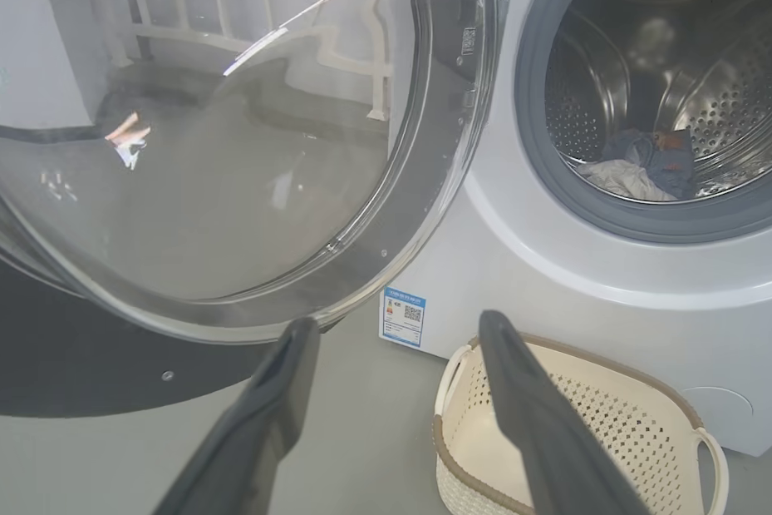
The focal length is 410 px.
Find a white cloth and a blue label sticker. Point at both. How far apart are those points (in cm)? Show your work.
White cloth: at (619, 175), depth ≈ 55.5 cm
Blue label sticker: at (400, 304), depth ≈ 60.3 cm
Gap in the image plane ≈ 35.4 cm
Depth gap = 60.3 - 55.5 = 4.8 cm
Distance = √(gap in the image plane² + depth gap²) = √(35.4² + 4.8²) = 35.7 cm
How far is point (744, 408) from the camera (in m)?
0.50
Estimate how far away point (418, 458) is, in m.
0.53
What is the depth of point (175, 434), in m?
0.52
